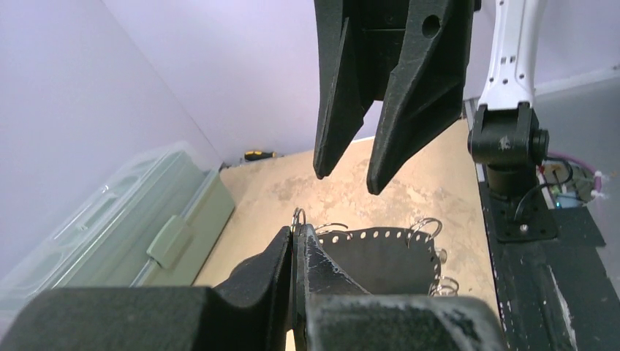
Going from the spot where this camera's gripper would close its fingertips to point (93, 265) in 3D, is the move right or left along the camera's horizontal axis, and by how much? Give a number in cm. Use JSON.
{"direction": "left", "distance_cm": 34.1}

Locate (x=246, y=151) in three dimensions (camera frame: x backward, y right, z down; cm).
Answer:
(-99.7, -21.8, -8.4)

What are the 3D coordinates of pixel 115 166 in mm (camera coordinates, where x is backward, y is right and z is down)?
(-727, -466, -28)

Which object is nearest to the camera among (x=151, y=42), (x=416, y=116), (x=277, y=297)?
(x=277, y=297)

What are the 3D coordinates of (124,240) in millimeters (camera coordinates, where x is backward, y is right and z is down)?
(-538, -328, 107)

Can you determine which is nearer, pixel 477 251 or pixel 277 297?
pixel 277 297

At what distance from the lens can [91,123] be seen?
2.281ft

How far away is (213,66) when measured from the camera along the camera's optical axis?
80.8 cm

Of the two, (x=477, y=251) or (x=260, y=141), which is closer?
(x=477, y=251)

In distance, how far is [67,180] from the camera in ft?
2.093

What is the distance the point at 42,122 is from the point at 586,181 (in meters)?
0.946

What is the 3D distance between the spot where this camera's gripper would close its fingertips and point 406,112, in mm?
77

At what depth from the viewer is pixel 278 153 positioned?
0.964m

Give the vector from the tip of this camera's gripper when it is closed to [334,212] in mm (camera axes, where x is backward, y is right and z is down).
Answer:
(-479, 47, 44)

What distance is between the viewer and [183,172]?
673 millimetres

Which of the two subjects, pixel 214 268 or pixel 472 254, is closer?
pixel 472 254

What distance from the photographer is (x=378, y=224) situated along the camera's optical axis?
556mm

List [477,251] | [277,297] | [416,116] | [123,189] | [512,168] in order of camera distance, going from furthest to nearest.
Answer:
1. [123,189]
2. [477,251]
3. [512,168]
4. [416,116]
5. [277,297]

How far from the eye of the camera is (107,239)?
514 mm

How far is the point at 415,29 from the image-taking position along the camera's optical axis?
5.52 inches

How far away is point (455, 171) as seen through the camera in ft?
1.874

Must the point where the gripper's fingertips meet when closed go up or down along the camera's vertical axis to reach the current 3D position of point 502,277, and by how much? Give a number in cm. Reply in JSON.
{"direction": "down", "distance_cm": 10.3}

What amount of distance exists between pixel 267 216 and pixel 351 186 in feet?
0.660

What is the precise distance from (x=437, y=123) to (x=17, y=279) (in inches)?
26.28

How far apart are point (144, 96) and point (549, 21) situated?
36.01 inches

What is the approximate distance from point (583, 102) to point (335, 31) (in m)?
0.620

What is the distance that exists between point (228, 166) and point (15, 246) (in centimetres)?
57.7
